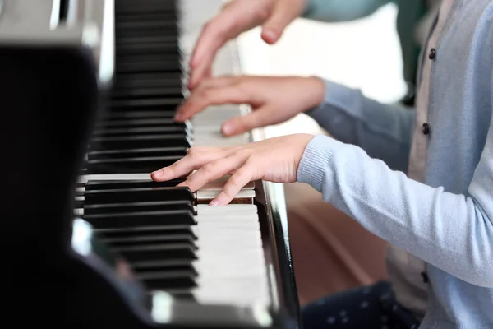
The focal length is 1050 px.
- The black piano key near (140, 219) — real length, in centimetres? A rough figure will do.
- It measures roughly 9 centimetres.
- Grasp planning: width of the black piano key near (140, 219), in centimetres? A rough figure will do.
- Around 1 centimetre, I'd say.
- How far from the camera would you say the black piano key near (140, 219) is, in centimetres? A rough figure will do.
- I'd say 86 centimetres.
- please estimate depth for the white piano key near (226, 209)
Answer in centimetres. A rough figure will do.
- Depth: 89 centimetres.
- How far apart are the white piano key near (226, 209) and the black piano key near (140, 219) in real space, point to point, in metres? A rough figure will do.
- About 0.08 metres.
